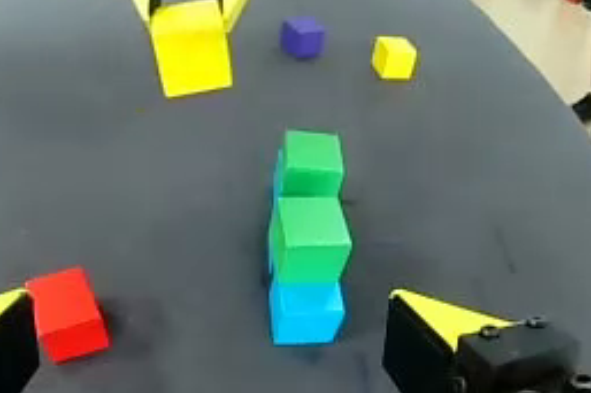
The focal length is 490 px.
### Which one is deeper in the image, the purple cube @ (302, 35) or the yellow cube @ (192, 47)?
purple cube

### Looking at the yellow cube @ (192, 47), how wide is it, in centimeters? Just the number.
3.1

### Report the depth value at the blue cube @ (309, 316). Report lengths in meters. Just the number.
0.208

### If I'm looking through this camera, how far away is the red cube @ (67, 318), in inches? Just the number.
7.5

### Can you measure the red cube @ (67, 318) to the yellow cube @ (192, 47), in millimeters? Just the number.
128

